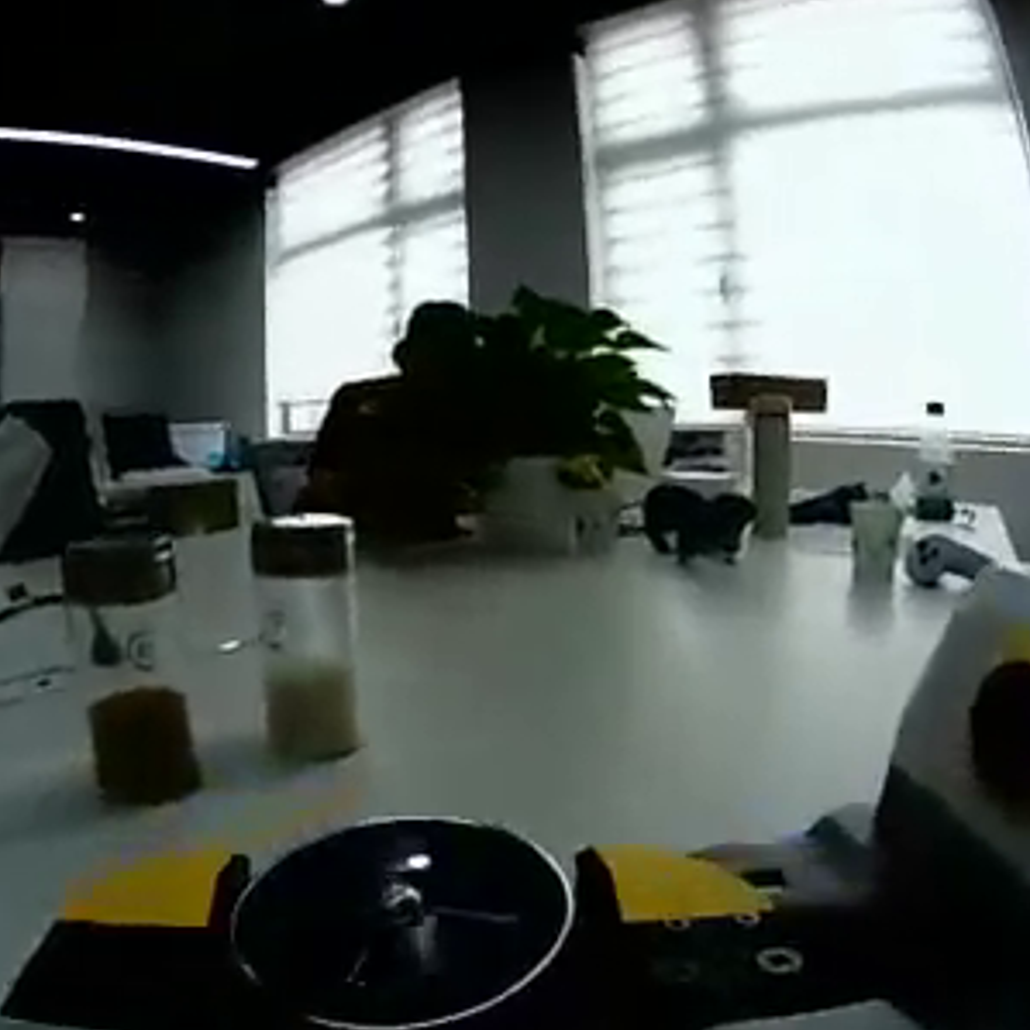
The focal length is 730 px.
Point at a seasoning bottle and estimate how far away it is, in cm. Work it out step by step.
Pixel: (301, 556)
Opposite edges: (262, 639), (355, 635)
Span in the image = sqrt((355 - 262)**2 + (639 - 635)**2) = 93 px
Physical span ~ 4.8 cm
Depth = focal length * physical span / span in the image = 730 * 4.8 / 93 = 37.7 cm
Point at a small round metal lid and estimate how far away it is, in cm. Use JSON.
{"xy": [108, 566], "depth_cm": 29.3}
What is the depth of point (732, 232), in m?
2.266
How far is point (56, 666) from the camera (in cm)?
50.3
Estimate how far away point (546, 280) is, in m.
2.816
